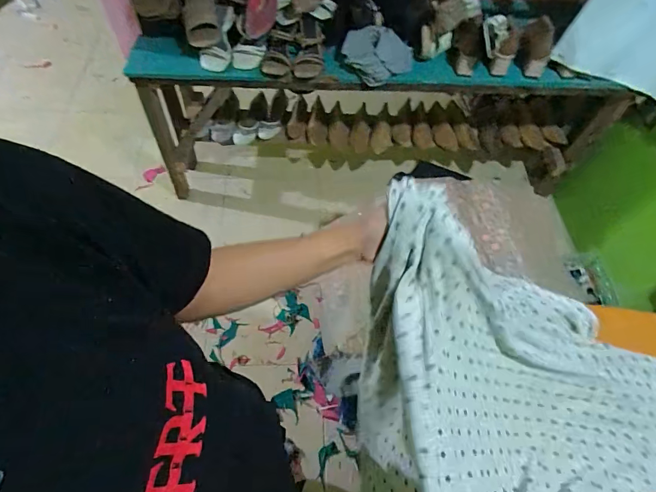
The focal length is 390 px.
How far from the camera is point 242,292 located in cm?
44.9

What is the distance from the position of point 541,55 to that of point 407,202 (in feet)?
3.060

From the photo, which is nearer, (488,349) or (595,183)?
(488,349)

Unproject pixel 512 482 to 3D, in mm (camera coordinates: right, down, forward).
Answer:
(234, 300, 491)

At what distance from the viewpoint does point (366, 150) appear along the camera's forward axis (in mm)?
1616

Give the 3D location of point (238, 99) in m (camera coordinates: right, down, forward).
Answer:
(-0.349, -0.572, 1.509)

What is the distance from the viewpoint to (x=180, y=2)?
101.8 cm

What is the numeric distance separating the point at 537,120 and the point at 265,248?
4.927 feet

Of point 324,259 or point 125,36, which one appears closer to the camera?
point 324,259

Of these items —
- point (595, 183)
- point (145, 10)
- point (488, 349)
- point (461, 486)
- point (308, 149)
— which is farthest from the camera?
point (308, 149)

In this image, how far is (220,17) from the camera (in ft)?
3.468

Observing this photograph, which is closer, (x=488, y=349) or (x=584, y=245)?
(x=488, y=349)

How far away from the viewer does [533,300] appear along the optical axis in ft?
2.199

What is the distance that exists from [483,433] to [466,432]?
4.0cm

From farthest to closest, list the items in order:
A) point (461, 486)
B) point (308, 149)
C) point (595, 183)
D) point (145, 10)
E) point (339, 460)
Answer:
point (308, 149)
point (595, 183)
point (339, 460)
point (145, 10)
point (461, 486)

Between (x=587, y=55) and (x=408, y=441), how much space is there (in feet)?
3.921

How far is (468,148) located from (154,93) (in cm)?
116.5

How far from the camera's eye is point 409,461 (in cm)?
46.4

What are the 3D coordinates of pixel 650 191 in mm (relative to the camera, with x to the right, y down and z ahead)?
(1046, -176, 1256)

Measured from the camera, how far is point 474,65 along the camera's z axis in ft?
3.551

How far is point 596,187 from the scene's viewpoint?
1.414 m

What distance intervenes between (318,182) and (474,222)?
1.023 meters

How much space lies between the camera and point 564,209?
1535 mm
